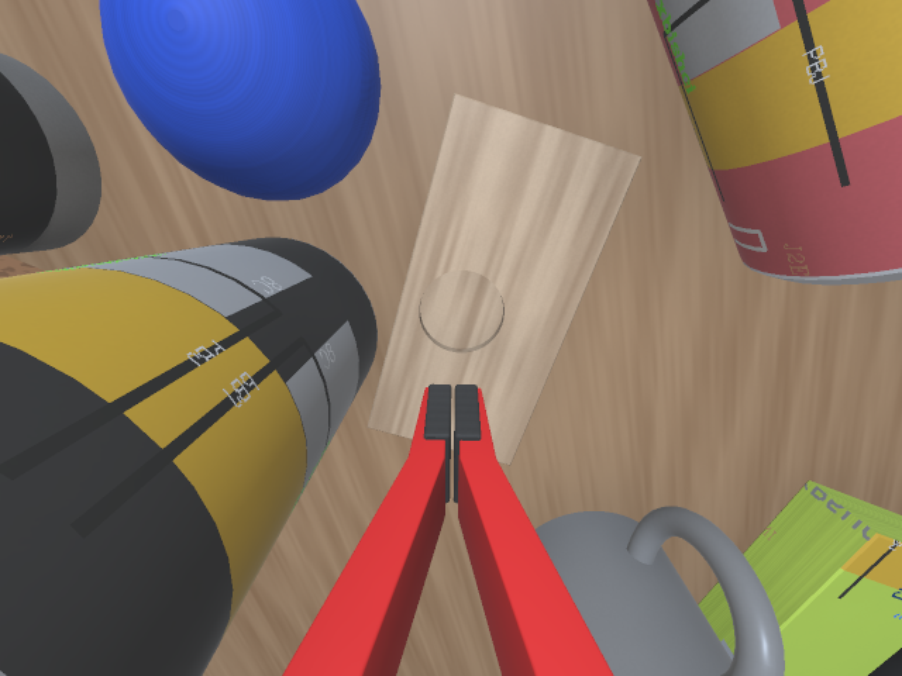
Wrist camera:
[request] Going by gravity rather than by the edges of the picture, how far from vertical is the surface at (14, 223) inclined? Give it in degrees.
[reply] 0
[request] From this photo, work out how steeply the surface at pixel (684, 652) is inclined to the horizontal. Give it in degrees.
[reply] 89
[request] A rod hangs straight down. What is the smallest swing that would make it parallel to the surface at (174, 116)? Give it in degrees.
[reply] 55
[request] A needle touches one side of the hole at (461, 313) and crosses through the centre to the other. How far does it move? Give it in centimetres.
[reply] 3
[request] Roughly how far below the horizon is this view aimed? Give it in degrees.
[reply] 71
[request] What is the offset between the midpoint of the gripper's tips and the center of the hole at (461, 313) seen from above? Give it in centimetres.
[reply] 2
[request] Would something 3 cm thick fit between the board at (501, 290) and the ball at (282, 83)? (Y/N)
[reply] N
